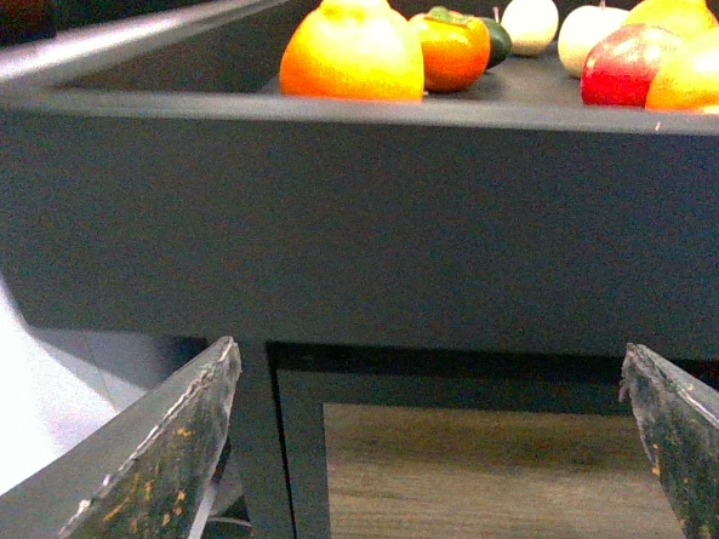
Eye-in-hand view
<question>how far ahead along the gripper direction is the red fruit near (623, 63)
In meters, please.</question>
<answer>0.271 m.</answer>
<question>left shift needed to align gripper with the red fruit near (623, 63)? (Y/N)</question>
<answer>N.</answer>
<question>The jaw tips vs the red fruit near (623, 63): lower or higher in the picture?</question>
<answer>Lower.</answer>
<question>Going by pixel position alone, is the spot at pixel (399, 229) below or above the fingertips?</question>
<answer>Above.</answer>
